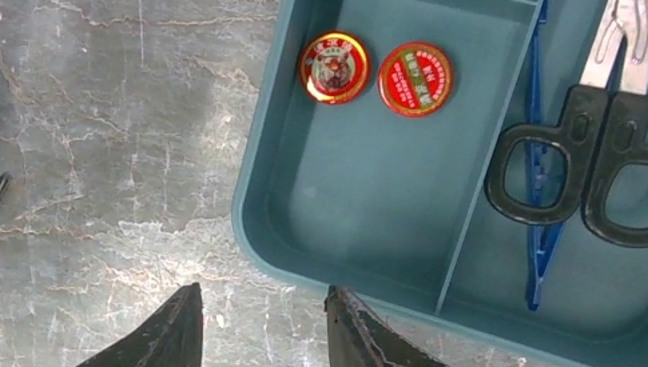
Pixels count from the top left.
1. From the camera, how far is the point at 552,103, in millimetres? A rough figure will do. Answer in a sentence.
Looking through the camera, the point at 552,103 is about 212 millimetres away.
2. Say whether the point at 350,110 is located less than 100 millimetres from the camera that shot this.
No.
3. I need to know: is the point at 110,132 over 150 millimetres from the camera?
Yes.
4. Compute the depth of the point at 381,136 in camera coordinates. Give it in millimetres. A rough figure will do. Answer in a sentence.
By my estimate, the point at 381,136 is 221 millimetres from the camera.
